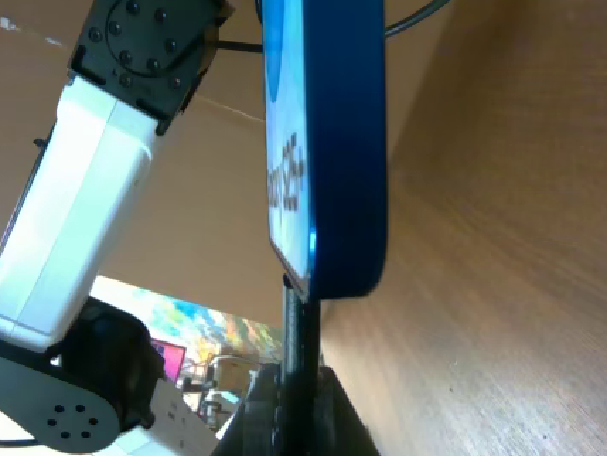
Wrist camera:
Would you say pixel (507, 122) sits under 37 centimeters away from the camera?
no

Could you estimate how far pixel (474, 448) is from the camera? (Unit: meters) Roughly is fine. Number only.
0.43

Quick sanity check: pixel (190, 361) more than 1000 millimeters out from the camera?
yes

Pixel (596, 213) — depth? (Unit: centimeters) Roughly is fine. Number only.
37

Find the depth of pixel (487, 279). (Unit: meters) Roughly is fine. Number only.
0.49

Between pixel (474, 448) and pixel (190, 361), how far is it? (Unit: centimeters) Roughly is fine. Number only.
245

